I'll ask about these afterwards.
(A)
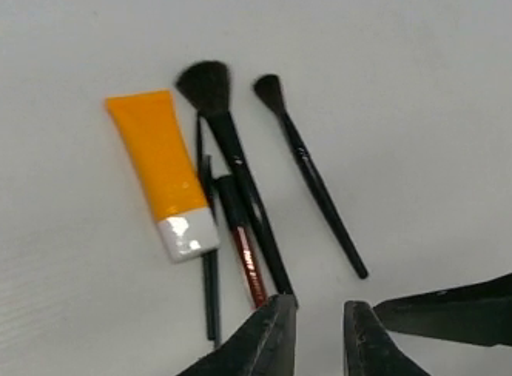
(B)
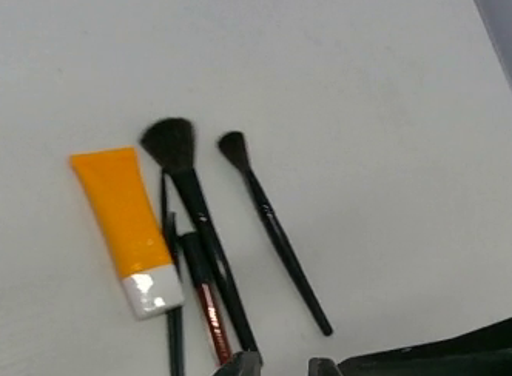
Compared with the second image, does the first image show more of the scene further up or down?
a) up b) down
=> b
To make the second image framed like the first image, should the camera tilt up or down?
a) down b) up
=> a
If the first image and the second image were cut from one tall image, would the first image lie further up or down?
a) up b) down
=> b
